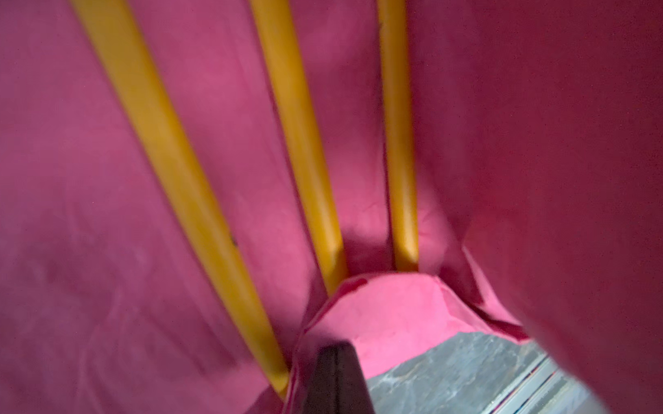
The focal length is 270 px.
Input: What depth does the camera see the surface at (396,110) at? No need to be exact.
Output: 0.08 metres
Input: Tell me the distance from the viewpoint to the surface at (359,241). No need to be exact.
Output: 0.09 metres
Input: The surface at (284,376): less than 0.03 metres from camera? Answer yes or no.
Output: no
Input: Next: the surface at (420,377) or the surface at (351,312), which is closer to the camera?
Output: the surface at (351,312)
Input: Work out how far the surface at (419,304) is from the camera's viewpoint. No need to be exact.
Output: 0.09 metres
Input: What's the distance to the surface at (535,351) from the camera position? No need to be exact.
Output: 0.18 metres
